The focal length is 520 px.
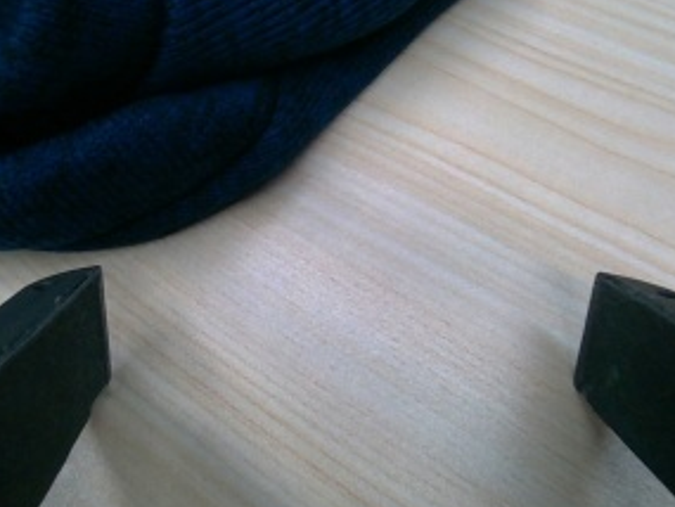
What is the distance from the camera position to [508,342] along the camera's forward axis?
0.110 m

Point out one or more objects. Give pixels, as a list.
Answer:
- hat (60, 98)

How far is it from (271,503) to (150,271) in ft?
0.181

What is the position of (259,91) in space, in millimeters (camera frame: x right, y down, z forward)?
(-19, -39, 123)

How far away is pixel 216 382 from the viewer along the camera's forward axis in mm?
103

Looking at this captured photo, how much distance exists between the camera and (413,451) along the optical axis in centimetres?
10.1

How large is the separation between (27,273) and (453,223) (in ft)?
0.335

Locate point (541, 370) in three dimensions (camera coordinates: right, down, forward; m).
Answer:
(0.041, 0.024, 0.108)

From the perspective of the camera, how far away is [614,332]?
0.081 meters

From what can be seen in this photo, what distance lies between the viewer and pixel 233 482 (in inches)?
3.80

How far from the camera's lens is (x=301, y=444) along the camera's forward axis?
0.329 ft

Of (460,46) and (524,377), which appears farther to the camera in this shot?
(460,46)

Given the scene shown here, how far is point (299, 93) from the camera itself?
0.131 m

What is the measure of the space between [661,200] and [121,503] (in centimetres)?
13.4

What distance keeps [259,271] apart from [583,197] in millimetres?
78

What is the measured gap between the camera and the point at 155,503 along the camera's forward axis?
0.094 metres

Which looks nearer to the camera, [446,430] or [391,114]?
[446,430]
